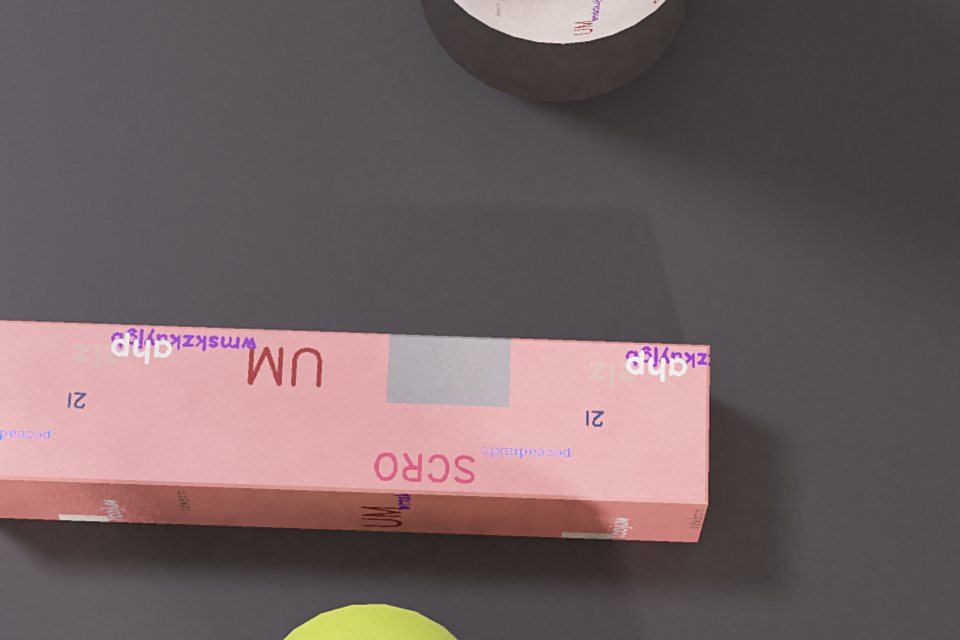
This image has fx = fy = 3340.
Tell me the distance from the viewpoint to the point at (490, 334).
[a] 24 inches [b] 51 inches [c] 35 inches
[c] 35 inches
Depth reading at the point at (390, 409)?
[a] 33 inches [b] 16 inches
[a] 33 inches
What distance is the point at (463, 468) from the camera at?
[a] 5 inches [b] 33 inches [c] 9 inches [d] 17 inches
[b] 33 inches
